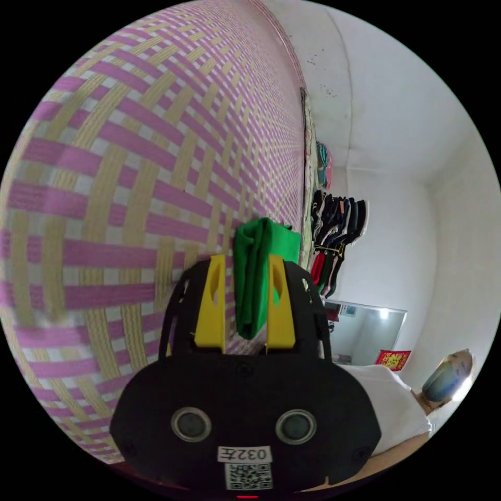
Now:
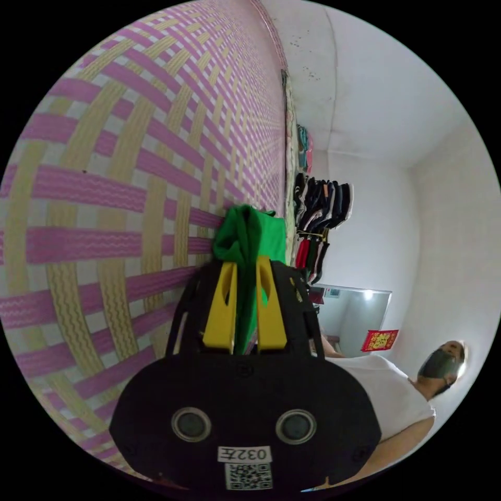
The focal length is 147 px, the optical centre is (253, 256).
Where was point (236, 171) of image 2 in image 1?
[261, 192]
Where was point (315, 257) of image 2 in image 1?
[330, 270]
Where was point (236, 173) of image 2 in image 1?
[261, 193]
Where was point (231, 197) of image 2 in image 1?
[257, 211]
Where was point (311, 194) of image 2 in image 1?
[328, 211]
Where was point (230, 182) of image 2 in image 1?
[257, 200]
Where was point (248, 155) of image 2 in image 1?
[270, 178]
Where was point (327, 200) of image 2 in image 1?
[343, 216]
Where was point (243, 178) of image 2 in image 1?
[266, 197]
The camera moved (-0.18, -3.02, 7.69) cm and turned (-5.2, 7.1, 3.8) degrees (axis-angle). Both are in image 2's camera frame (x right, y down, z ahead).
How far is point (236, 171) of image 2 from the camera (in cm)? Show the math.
Same point in image 1: (261, 192)
Lens distortion: too large to triangulate
Depth by eye: about 21.9 cm
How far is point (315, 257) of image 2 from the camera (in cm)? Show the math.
Same point in image 1: (330, 270)
Lens distortion: too large to triangulate
Depth by eye: about 105.6 cm
